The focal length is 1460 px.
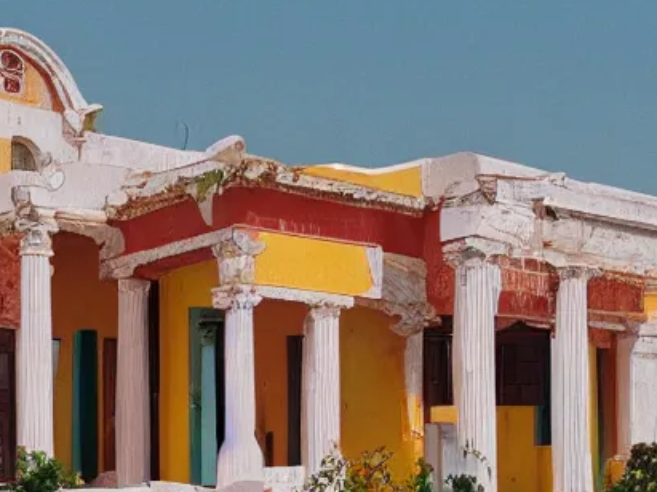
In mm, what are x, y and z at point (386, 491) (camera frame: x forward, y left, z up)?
(17579, -695, -2965)

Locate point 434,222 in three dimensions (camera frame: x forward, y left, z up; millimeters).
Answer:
(17334, -1253, 274)

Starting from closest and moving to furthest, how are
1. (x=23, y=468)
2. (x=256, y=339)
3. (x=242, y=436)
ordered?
(x=23, y=468) < (x=242, y=436) < (x=256, y=339)

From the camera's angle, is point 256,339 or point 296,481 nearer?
point 296,481

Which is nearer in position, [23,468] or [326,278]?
[23,468]

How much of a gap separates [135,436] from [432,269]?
13.4ft

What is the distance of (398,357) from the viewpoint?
18721 mm

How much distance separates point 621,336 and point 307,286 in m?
5.90

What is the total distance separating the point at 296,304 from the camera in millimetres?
18693

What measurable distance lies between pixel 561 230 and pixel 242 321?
4349 mm

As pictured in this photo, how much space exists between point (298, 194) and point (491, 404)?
3.16m

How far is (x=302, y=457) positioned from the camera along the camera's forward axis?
17.3m

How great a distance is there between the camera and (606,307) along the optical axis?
19.3m

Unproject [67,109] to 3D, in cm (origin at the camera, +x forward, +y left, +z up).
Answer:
(1889, 339, 177)

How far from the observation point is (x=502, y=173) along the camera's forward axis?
16.9 metres

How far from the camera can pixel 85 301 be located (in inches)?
756

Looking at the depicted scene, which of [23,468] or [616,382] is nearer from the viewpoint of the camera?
[23,468]

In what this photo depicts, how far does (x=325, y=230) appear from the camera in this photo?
1627cm

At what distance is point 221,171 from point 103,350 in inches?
197

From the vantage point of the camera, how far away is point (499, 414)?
20.7 m

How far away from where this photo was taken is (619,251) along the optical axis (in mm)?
18177

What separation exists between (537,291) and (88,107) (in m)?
6.28

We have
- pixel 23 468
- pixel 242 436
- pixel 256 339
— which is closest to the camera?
pixel 23 468
